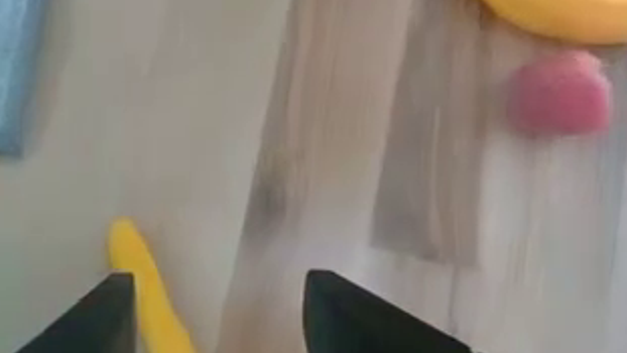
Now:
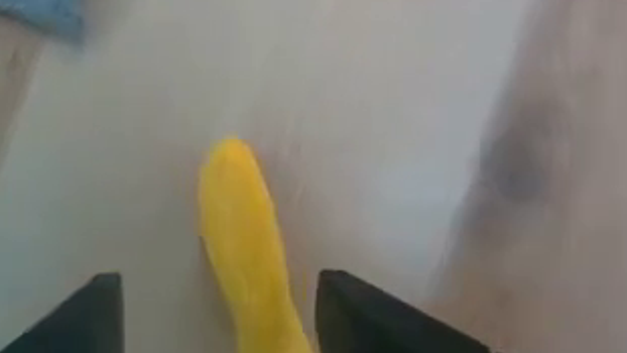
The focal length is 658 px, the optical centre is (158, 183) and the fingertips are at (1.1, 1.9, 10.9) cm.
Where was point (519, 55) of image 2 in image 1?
[262, 142]
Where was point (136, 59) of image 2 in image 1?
[52, 170]
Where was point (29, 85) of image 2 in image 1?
out of view
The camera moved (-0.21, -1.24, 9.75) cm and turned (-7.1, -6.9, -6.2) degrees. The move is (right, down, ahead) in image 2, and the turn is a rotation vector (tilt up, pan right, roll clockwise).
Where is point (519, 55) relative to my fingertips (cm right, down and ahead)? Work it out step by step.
Match in image 1: (262, 142)
Lens distortion: small
Corrected for the turn = (262, 142) rotated by (7.1, 6.9, 6.2) degrees = (356, 73)
Parallax in x = 356 - 519 = -163 px
Pixels from centre = 356 - 158 = 198 px
Depth = (focal length * move right - pixels from centre * move ahead) / parallax = (658 * (-0.21) - 198 * 9.75) / (-163) = (-138.18 - 1930.5) / (-163) = -2068.68 / (-163) = 12.7 cm
Right of the camera = (x - centre x) * depth / focal length = (519 - 158) * 12.7 / 658 = 7.0 cm
Down from the camera = (y - centre y) * depth / focal length = (55 - 183) * 12.7 / 658 = -2.5 cm
From the fingertips = (right, down, depth) - fingertips = (7.0, -2.5, 12.7) - (1.1, 1.9, 10.9) = (5.9, -4.4, 1.8) cm
Between the fingers? no
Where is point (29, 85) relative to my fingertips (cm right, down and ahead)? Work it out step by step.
Match in image 1: out of view, so can't triangulate
Depth by eye ~ 13.0 cm
Right of the camera = (x - centre x) * depth / focal length = (29 - 158) * 13.0 / 658 = -2.5 cm
Down from the camera = (y - centre y) * depth / focal length = (85 - 183) * 13.0 / 658 = -1.9 cm
From the fingertips = (right, down, depth) - fingertips = (-2.5, -1.9, 13.0) - (1.1, 1.9, 10.9) = (-3.6, -3.8, 2.1) cm
Between the fingers? no
